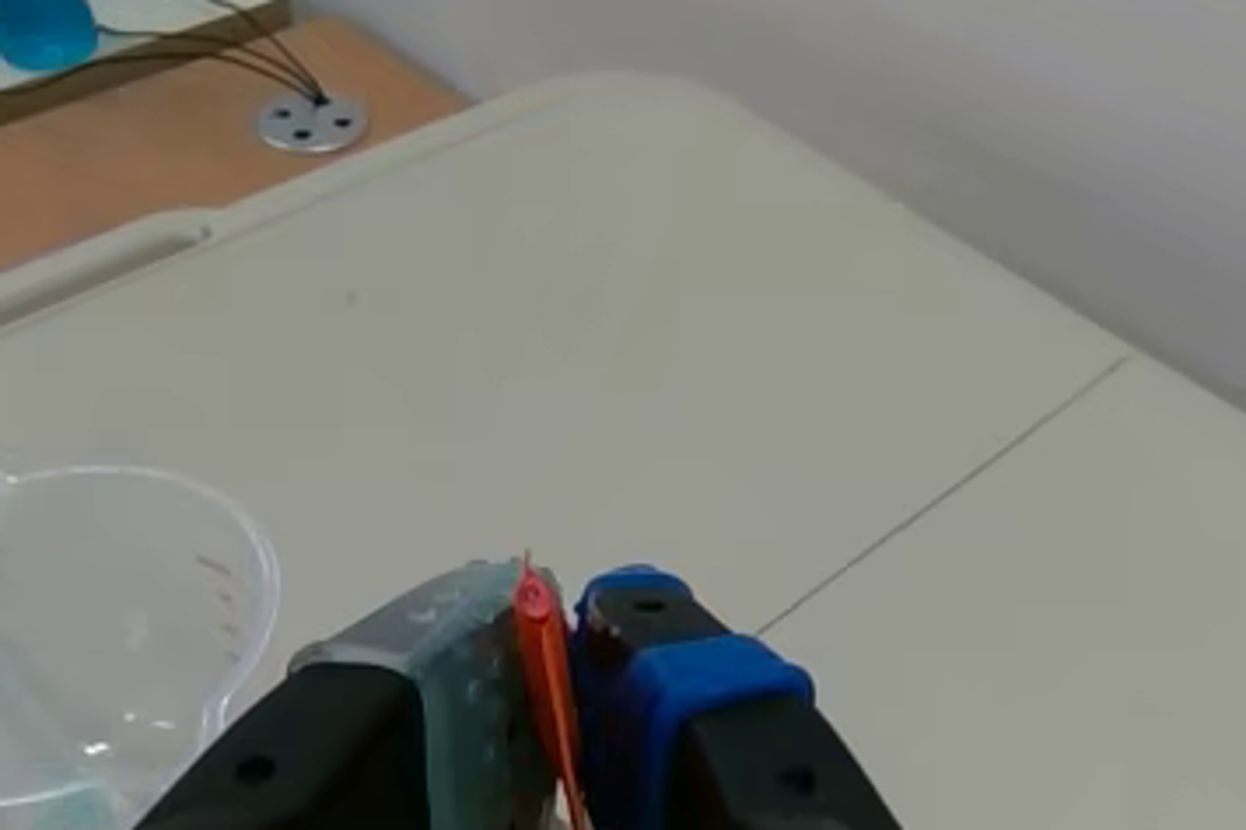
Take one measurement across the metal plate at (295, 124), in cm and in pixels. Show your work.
Physical size ≈ 7.3 cm
Opposite edges: (257, 122), (365, 122)
Size in pixels = 365 - 257 = 108 px
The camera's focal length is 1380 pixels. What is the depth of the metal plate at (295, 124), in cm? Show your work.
Distance = focal length × physical size / size in pixels = 1380 × 7.3 / 108 = 93.3 cm
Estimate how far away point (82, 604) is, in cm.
33.2
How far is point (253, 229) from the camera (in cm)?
50.0
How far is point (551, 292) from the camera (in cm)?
49.7
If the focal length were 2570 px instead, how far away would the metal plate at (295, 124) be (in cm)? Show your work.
Distance = focal length × physical size / size in pixels = 2570 × 7.3 / 108 = 173.7 cm
